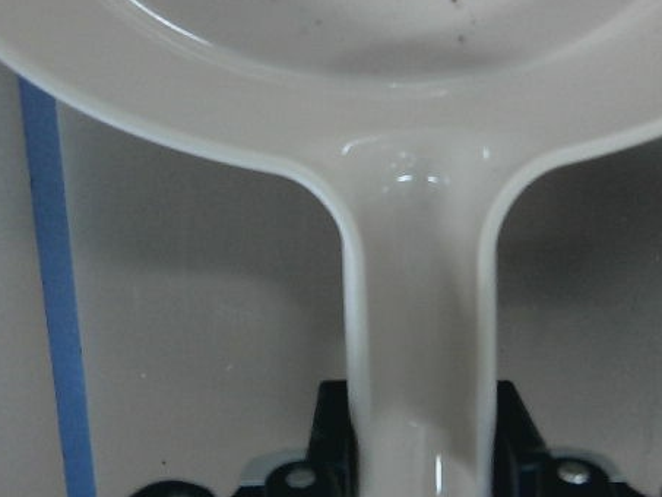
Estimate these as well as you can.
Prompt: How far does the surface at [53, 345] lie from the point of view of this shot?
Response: 219 mm from the camera.

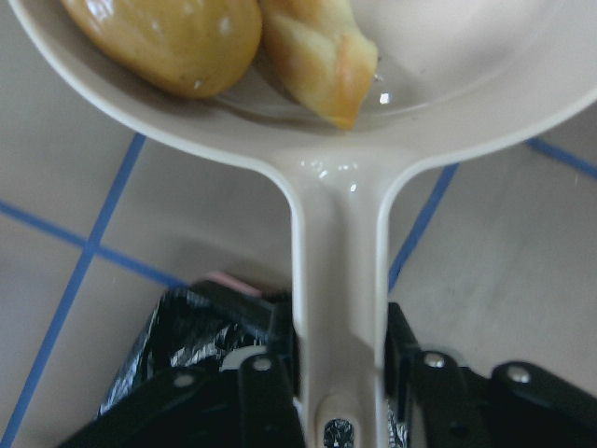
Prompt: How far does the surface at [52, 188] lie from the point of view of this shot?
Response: 356 mm from the camera.

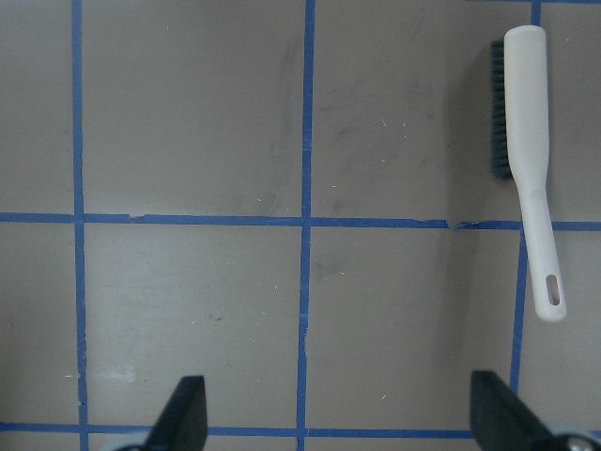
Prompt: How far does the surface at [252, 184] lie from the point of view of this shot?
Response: 466 mm from the camera.

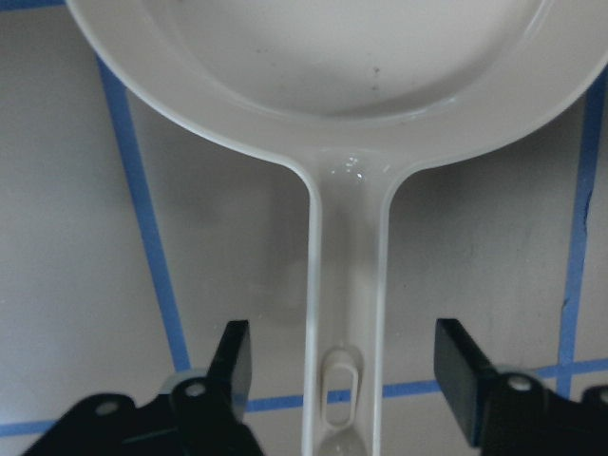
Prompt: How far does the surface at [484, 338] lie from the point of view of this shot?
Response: 271 mm from the camera.

